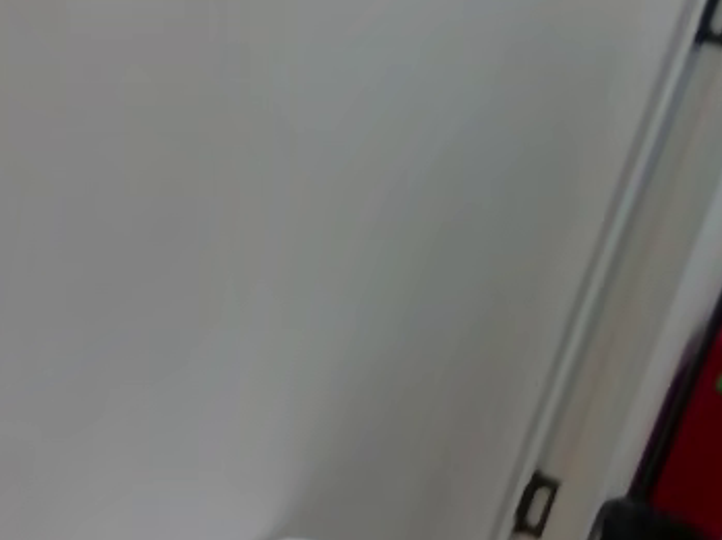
1. Estimate the real-world distance between the point at (x=433, y=193) and the point at (x=288, y=307). Use millimeters. Leave out the unit.
163
2. Tell me the distance between the point at (x=152, y=9) and the point at (x=414, y=210). Use millimeters. Leave out the unit.
322
3. Can you tell if the point at (x=288, y=307) is closer to the camera than the point at (x=532, y=263)?
Yes.
4. I need to know which of the point at (x=561, y=176) and the point at (x=433, y=193) is farther from the camera.
point at (x=561, y=176)
5. How far is the point at (x=152, y=9) from me, looking through this camera? Use millimeters. Leave out the unit.
435
6. Estimate depth: the point at (x=414, y=210). Use millimeters. Leave out the unit.
735
7. Quick one: depth of the point at (x=447, y=100)? Use millimeters. Leave out the unit.
719
